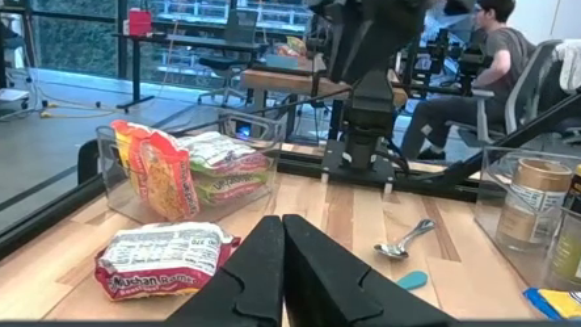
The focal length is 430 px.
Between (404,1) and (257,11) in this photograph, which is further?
(257,11)

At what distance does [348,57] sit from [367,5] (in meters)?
0.051

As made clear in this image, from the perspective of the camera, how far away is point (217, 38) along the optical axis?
4.120 meters

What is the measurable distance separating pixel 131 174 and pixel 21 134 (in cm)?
348.5

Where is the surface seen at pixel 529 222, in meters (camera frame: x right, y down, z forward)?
(0.293, 0.073, 0.555)

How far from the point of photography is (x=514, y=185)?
0.572 meters

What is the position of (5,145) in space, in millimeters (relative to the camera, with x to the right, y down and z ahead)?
(-2198, -142, 3059)

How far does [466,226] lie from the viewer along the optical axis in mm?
642

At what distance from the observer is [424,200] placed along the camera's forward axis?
2.355 feet

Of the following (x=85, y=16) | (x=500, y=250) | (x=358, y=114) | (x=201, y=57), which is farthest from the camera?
(x=85, y=16)

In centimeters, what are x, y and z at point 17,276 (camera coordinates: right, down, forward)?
(-27.0, 11.2, 39.4)

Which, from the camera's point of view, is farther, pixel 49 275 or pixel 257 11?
pixel 257 11

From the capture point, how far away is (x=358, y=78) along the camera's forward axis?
0.397 metres

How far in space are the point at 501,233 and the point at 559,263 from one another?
9.6cm

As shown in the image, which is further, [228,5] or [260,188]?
[228,5]

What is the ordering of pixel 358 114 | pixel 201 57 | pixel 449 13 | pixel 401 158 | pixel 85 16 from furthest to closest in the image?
pixel 85 16, pixel 201 57, pixel 401 158, pixel 358 114, pixel 449 13

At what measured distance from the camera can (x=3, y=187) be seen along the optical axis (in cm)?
239.8

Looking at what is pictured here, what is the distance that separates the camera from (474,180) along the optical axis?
2.484ft

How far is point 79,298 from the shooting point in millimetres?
378

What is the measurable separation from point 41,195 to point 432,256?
2454 mm

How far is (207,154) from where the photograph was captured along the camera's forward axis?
1.804 ft

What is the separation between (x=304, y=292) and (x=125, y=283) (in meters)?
0.336

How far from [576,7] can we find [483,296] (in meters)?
4.455
